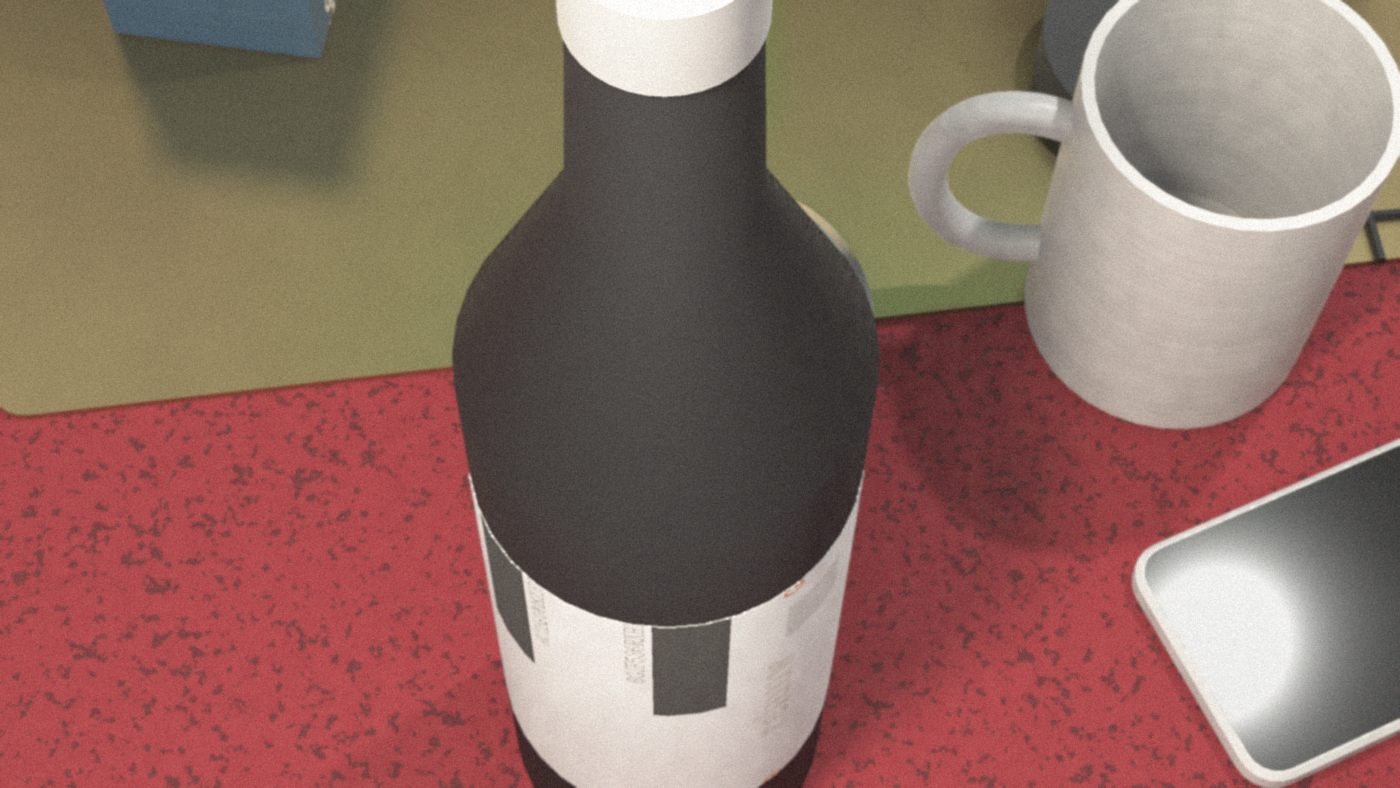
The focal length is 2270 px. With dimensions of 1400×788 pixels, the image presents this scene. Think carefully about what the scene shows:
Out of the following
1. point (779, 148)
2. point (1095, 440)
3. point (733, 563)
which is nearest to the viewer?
point (733, 563)

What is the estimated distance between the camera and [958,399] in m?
0.611

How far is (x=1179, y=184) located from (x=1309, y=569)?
0.118 metres

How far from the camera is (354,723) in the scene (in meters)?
0.566

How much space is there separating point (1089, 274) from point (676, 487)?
0.217 metres

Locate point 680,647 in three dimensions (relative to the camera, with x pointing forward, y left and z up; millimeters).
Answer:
(427, 4, -48)

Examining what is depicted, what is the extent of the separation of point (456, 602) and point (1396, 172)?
0.954ft

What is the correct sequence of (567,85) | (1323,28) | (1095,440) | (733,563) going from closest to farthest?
(567,85), (733,563), (1323,28), (1095,440)

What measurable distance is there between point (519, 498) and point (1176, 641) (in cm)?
23.8

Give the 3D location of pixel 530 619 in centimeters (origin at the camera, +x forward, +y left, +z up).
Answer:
(44.2, 3.3, -4.4)

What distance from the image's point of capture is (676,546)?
386 mm

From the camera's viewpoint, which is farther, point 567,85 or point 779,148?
point 779,148

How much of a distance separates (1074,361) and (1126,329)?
0.031m

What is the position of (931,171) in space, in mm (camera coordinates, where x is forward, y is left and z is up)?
(571, -58, 56)

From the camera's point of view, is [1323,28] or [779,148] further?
[779,148]

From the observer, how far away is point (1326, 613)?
57.4cm

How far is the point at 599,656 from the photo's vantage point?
43.6 cm

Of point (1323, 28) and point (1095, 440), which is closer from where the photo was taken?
point (1323, 28)

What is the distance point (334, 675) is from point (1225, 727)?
222 mm

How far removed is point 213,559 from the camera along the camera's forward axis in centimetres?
58.6

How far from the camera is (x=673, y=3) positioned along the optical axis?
296mm

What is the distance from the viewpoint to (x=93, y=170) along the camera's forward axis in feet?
2.097

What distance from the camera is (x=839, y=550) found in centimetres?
43.4
